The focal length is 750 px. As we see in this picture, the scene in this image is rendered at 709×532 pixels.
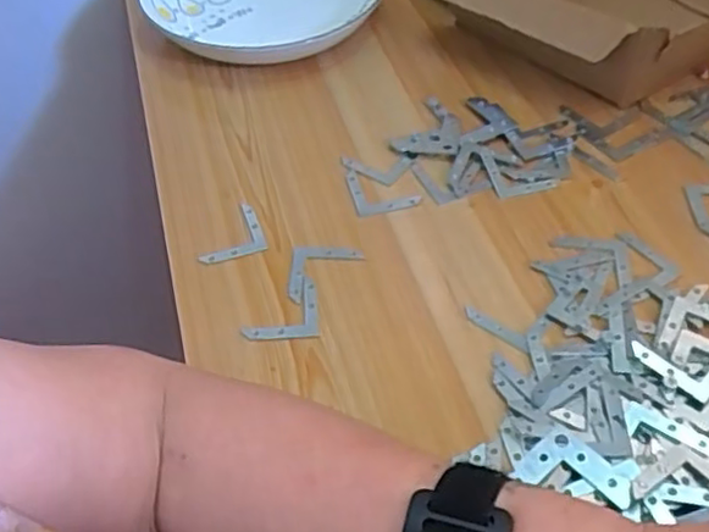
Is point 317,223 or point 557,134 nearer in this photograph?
point 317,223

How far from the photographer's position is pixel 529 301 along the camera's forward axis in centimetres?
42.5

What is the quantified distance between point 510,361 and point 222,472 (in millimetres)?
176

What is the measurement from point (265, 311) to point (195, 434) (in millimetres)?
140

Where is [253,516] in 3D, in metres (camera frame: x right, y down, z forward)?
(-0.039, 0.095, 0.283)

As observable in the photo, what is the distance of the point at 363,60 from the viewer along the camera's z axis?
595mm

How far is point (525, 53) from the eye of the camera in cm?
55.8

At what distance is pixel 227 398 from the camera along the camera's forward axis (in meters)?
0.31

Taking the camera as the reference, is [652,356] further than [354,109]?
No

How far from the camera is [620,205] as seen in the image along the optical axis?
48.3cm

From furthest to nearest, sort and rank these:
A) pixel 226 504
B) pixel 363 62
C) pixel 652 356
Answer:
pixel 363 62 > pixel 652 356 > pixel 226 504

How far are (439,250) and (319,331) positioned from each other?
0.09 m

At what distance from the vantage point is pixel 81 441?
26.4 centimetres

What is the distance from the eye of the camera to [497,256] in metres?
0.45

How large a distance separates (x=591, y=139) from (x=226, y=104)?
0.879 ft

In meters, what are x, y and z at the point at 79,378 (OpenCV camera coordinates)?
(-0.106, 0.043, 0.283)

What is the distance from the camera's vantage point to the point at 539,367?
394 mm

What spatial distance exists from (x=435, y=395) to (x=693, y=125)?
0.30 meters

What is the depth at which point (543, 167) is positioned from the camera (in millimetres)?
510

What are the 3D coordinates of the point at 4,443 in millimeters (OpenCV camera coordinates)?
(-114, 58, 239)

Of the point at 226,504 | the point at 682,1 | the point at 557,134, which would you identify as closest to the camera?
the point at 226,504

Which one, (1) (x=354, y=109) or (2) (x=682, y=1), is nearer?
(1) (x=354, y=109)

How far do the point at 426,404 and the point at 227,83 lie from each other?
13.02 inches
